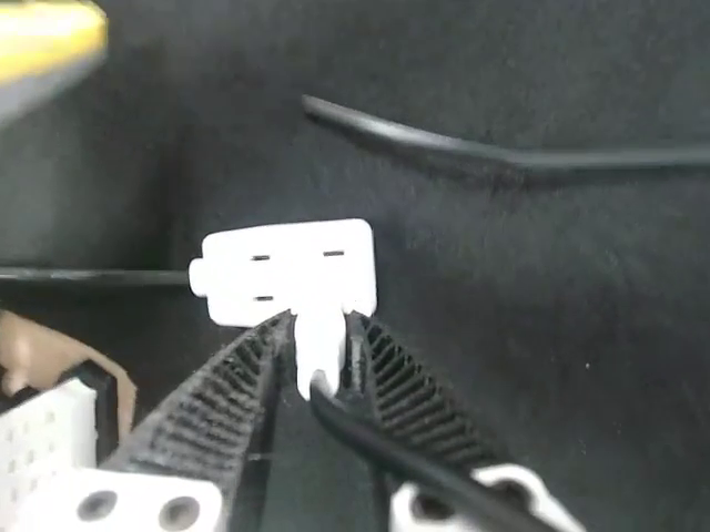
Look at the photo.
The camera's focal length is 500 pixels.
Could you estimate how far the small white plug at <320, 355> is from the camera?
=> 12.1 cm
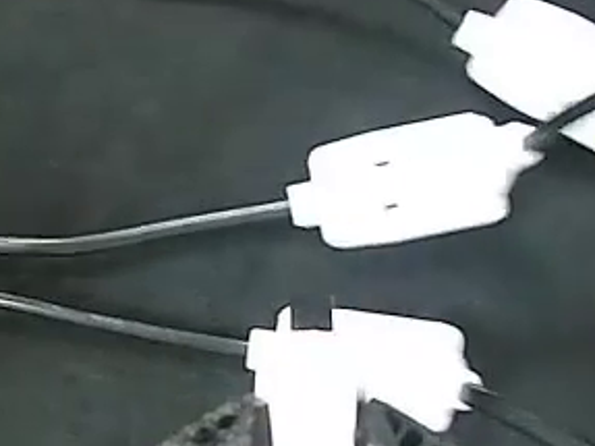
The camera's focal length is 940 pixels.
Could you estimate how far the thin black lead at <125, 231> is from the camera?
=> 27.1 cm
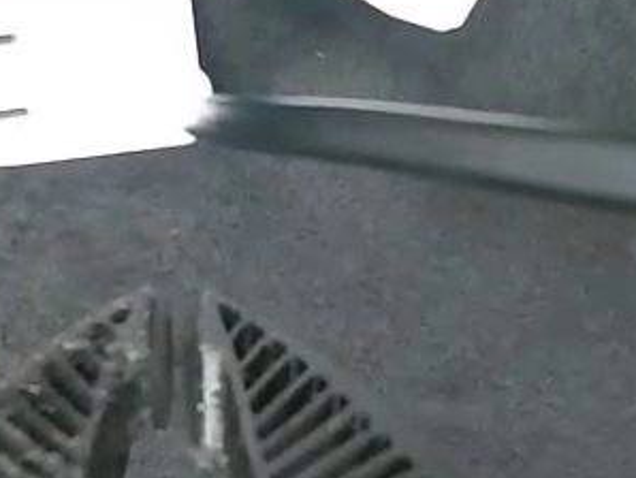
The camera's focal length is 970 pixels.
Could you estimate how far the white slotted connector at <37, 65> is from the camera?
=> 14.7 cm
